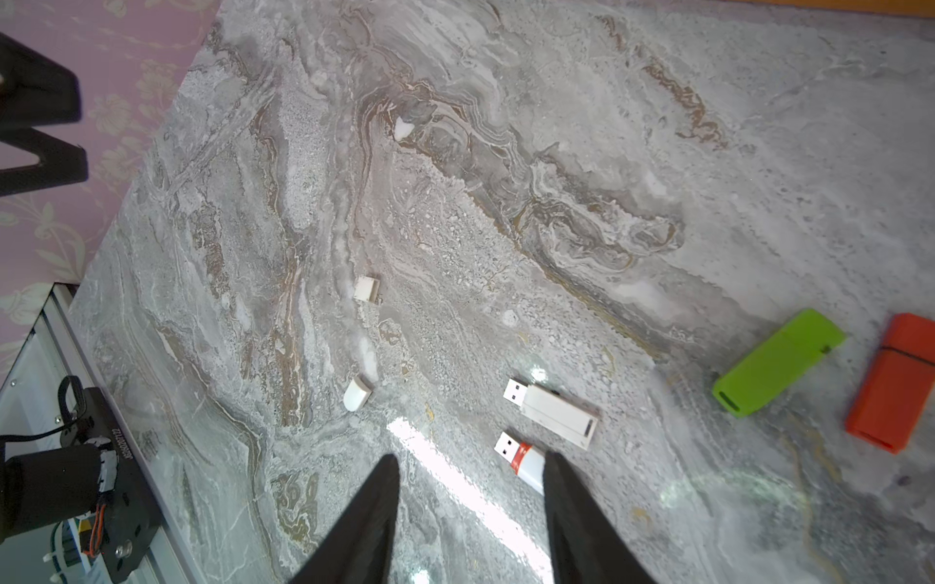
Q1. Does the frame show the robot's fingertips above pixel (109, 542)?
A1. Yes.

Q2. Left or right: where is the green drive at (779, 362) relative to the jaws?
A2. Right.

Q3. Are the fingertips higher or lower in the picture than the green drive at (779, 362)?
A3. Lower.

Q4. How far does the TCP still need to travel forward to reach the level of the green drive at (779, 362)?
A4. About 0.062 m.

